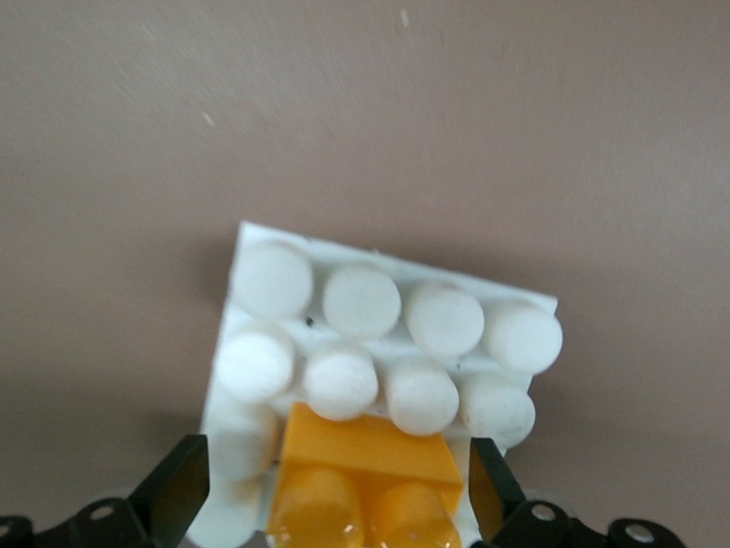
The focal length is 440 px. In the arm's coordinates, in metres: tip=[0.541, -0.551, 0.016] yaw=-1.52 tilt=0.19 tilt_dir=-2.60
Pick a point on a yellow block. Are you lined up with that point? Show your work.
Yellow block: pixel (365, 468)
Where the gripper would land: (340, 446)
Offset right in the picture ≈ 0.007 m
Offset up in the picture ≈ 0.005 m (as if seen from straight overhead; perspective puts the point's pixel below the landing spot)
Picture right, in the arm's axes = (cos(yaw), sin(yaw)) = (cos(-1.52), sin(-1.52)) = (0.051, -0.999)
Picture up, in the arm's axes = (-sin(yaw), cos(yaw)) = (0.999, 0.051)
Move = offset right × picture right + offset up × picture up = 0.007 × (0.051, -0.999) + 0.005 × (0.999, 0.051) = (0.005, -0.007) m
New position = tip + move = (0.541, -0.551) + (0.005, -0.007) = (0.546, -0.558) m
Length of the move = √(0.005² + (-0.007)²) = 0.009 m
Lined up (within 0.02 m)? 0.009 < 0.02, so yes
